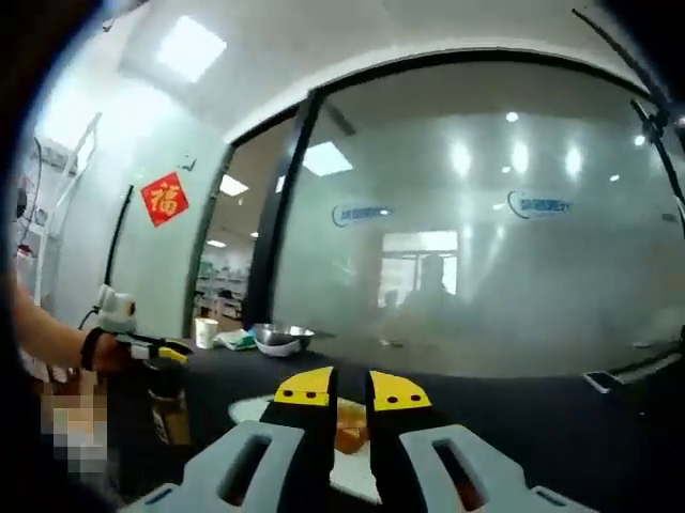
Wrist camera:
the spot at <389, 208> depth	77 centimetres.
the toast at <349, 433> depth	20 centimetres.
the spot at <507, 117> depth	61 centimetres.
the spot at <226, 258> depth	129 centimetres.
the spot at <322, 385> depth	8 centimetres.
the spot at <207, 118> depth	134 centimetres.
